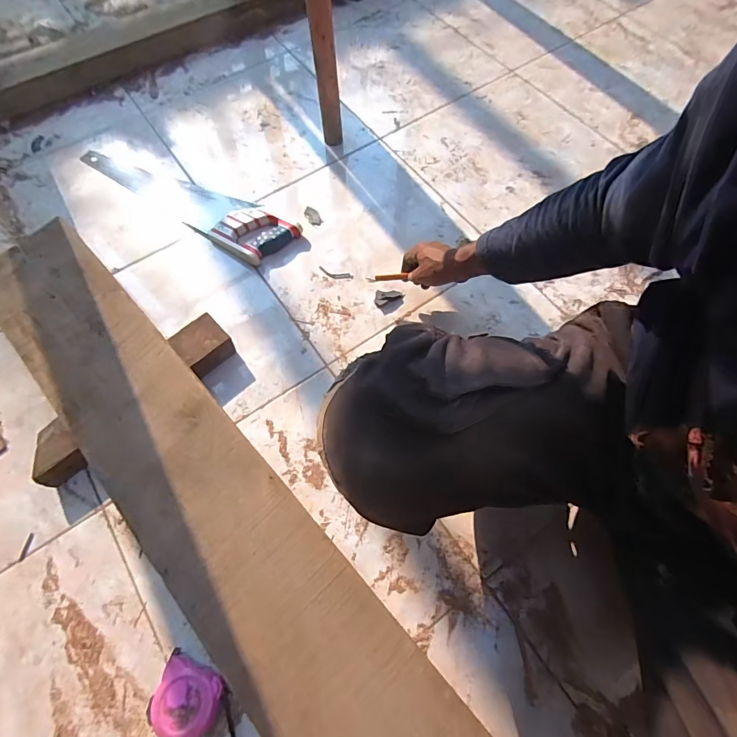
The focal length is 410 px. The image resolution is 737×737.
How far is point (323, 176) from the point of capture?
87.8cm

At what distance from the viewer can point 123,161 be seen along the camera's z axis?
91.1cm

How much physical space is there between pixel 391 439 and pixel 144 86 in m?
1.194

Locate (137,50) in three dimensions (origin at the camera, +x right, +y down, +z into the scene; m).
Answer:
(-0.560, -0.772, 1.004)

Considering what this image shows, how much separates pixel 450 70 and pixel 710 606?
1.143 metres

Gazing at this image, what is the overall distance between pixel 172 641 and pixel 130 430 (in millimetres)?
288

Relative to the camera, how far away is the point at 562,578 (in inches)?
22.56

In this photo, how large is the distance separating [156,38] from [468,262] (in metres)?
1.021

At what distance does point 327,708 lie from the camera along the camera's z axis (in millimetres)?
450

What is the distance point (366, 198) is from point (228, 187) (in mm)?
290

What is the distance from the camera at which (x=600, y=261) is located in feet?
1.494

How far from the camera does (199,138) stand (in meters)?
0.940

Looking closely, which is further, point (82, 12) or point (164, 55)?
point (82, 12)

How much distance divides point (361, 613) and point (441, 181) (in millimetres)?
796

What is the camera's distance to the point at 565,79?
3.293 feet

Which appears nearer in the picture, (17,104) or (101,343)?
(101,343)

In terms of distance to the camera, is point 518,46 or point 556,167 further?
point 518,46

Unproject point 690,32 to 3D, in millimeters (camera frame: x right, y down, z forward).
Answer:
(836, -870, 1074)

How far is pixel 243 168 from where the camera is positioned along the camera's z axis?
0.902 m

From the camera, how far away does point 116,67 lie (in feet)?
3.281

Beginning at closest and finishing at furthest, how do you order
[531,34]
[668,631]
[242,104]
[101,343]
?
[668,631]
[101,343]
[242,104]
[531,34]

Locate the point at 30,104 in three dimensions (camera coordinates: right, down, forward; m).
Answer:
(-0.781, -0.608, 0.956)

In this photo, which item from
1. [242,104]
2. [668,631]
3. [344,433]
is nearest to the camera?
[344,433]
